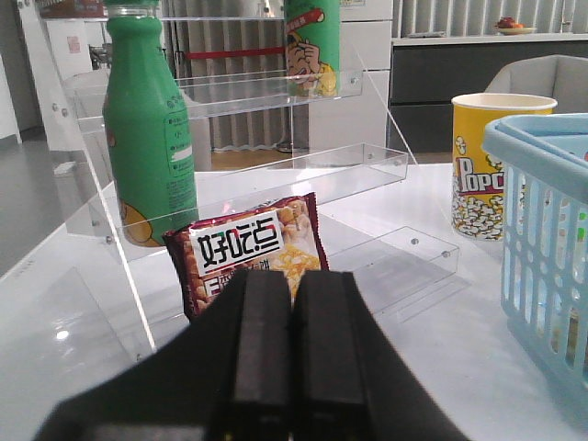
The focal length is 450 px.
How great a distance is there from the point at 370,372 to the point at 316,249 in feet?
1.090

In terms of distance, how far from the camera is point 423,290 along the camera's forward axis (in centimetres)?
48.7

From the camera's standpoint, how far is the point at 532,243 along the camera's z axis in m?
0.355

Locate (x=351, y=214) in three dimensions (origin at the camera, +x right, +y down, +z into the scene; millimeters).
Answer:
(87, 22, 694)

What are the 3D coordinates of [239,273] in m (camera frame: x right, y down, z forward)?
(-0.014, 0.018, 0.113)

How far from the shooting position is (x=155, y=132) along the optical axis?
347 millimetres

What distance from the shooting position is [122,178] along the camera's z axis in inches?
14.26

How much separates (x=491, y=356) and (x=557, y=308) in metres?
0.078

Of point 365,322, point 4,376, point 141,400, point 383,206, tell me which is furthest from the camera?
point 383,206

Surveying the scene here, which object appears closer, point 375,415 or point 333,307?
point 375,415

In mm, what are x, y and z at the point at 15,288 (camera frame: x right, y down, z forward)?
(-317, 101, 516)

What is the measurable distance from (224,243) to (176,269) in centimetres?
4.1

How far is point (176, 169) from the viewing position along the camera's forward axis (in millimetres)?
365

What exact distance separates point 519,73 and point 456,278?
1.342 m

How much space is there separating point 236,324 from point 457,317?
400 mm

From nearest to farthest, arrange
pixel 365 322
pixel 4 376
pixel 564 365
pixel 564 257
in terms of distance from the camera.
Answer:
pixel 365 322
pixel 564 257
pixel 564 365
pixel 4 376

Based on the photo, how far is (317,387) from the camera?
2.82 inches

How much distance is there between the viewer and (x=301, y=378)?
7.5 centimetres

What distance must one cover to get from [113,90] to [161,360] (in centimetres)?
31.5

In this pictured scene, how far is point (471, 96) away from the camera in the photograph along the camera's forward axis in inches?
23.78

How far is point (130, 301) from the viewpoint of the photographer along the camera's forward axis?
483 mm

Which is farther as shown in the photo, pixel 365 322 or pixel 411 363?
pixel 411 363

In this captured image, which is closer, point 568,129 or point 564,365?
point 564,365
